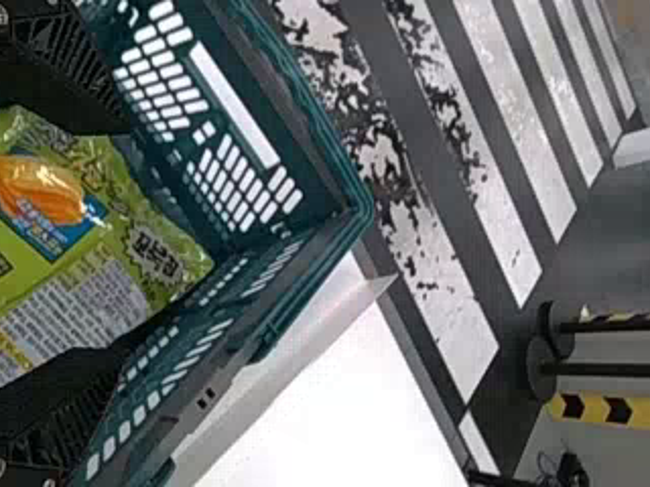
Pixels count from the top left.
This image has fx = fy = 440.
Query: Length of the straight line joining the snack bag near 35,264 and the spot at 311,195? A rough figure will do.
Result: 17 cm
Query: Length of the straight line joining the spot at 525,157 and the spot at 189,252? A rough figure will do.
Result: 285 cm
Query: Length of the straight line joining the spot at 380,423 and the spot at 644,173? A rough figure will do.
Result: 544 cm
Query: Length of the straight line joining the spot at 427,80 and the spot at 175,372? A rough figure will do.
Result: 222 cm
